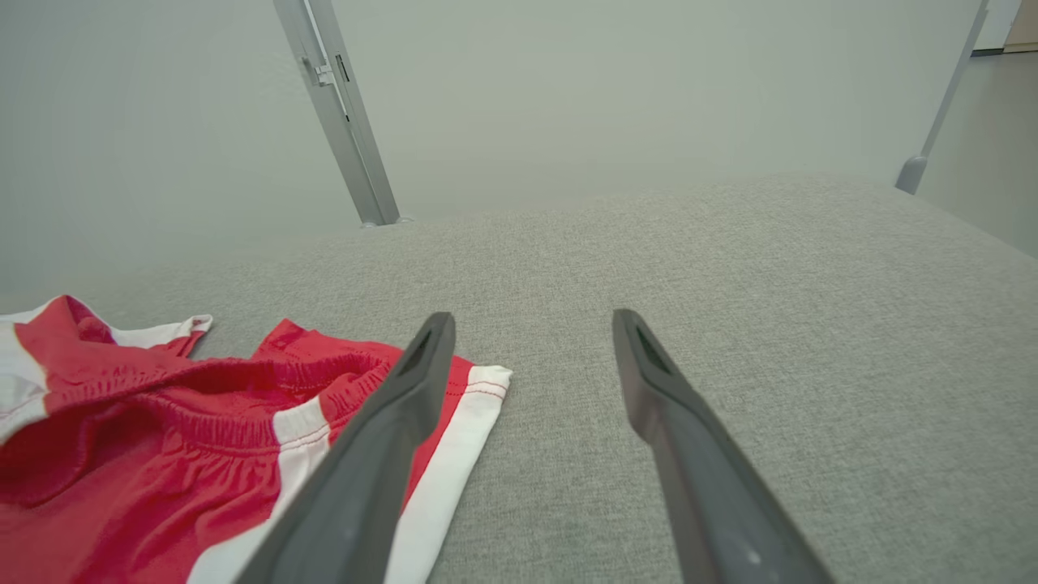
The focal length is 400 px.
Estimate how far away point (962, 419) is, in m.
0.17
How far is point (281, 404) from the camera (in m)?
0.19
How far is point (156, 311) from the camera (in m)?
0.32
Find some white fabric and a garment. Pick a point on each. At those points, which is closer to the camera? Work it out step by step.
White fabric: at (426, 516), depth: about 16.0 cm
Garment: at (164, 448), depth: about 18.4 cm
Depths: 16.0 < 18.4
Closer: white fabric
